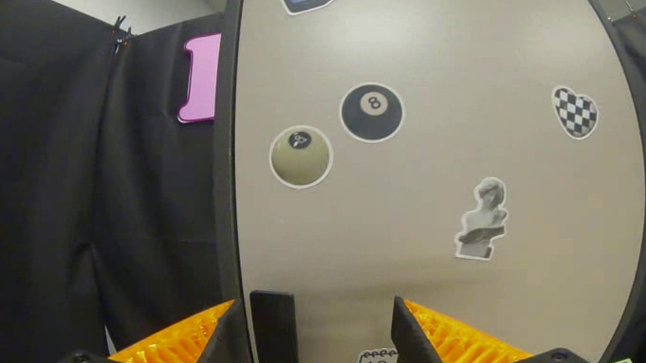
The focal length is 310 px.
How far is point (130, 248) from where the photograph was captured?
0.78 metres

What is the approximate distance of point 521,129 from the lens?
0.18 m

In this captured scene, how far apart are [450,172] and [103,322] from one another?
1.15 metres

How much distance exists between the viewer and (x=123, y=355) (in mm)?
74

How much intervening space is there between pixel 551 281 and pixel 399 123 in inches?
7.34

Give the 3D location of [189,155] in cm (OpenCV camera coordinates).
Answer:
(-39.5, -8.5, 82.9)

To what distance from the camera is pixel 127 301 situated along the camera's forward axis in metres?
0.76

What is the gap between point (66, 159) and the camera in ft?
2.52

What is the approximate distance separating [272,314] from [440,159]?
0.534ft

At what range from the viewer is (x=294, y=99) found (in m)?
0.21

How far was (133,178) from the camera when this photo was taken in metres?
0.81

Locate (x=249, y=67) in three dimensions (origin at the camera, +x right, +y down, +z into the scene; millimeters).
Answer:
(-59, -104, 222)

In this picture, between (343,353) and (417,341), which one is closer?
(417,341)

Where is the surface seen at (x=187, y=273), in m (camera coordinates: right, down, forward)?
(-0.398, 0.310, 0.792)

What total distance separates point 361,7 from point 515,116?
155mm

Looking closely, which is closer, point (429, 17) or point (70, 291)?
point (429, 17)

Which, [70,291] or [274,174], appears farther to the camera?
[70,291]

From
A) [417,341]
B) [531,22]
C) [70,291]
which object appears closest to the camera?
[417,341]

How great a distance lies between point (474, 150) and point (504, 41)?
0.11 metres

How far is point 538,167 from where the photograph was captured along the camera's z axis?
0.593ft

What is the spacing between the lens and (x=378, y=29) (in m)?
0.21

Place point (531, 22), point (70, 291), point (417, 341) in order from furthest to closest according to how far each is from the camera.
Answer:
point (70, 291), point (531, 22), point (417, 341)

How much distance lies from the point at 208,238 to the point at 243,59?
708 millimetres
